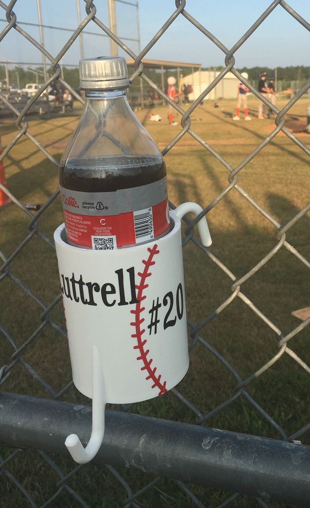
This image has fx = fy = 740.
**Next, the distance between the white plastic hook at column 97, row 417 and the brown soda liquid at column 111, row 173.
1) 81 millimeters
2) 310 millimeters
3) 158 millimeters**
3

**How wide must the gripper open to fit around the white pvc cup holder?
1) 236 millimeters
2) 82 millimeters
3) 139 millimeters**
2

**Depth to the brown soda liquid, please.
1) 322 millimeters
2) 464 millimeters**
2

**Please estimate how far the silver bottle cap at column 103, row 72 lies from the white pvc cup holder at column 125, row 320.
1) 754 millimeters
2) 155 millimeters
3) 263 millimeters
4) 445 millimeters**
2

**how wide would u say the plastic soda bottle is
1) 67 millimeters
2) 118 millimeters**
1

